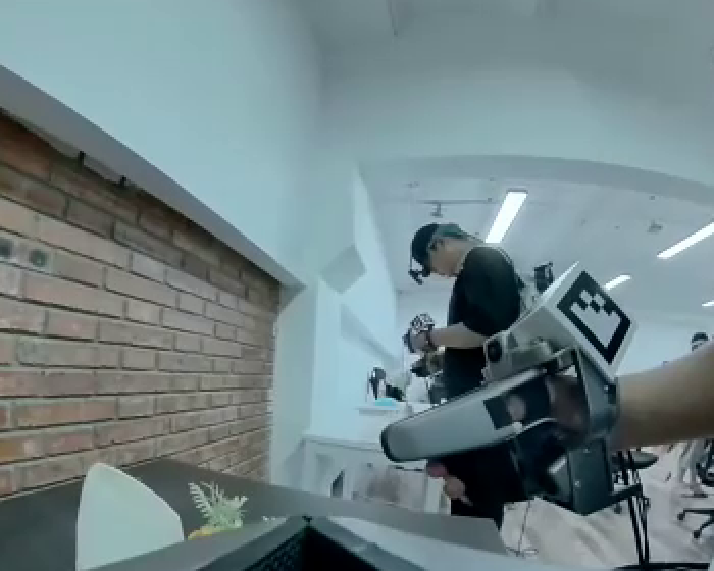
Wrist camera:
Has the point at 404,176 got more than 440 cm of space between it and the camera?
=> Nope.
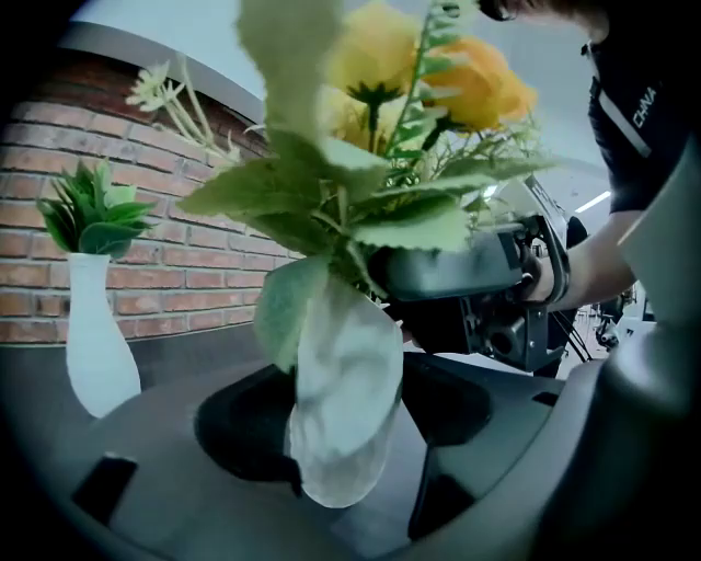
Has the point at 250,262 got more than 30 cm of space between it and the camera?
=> Yep.
